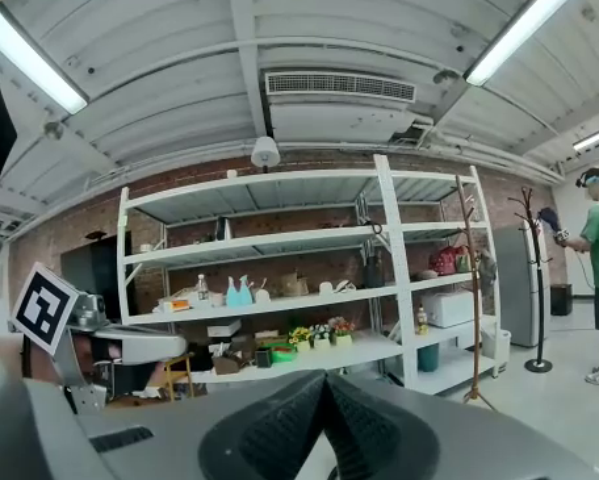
The surface at (x=233, y=107) is less than 90 cm from camera, true?
(A) Yes
(B) No
Answer:
B
If I'm looking through this camera, how far away is the surface at (x=293, y=125)?
(A) 103 cm
(B) 178 cm
Answer:
B
How far are the surface at (x=293, y=125) and the surface at (x=342, y=171) from each other?
(A) 40 cm
(B) 81 cm
Answer:
B
Calculate the distance from the surface at (x=503, y=303) to the surface at (x=233, y=107).
(A) 189 cm
(B) 371 cm
Answer:
B
How far is the surface at (x=503, y=303) beyond the surface at (x=342, y=171) as seen from the camera?
(A) 45 cm
(B) 24 cm
Answer:
B
